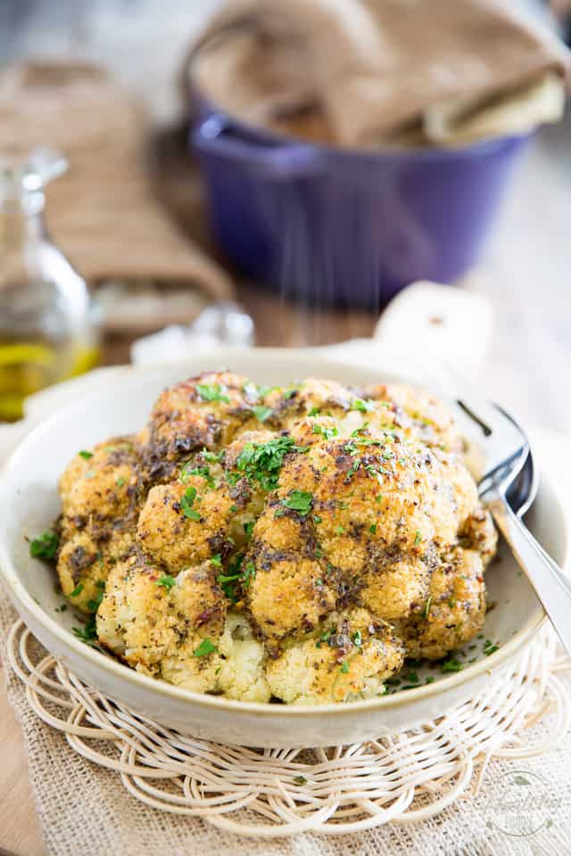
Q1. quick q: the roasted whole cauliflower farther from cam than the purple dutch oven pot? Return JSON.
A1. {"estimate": false}

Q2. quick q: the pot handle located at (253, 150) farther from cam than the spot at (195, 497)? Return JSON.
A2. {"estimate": true}

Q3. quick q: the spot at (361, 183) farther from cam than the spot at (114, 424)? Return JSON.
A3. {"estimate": true}

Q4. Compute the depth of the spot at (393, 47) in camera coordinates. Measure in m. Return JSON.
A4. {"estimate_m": 1.012}

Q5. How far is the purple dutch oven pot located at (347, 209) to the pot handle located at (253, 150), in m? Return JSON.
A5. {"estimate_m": 0.078}

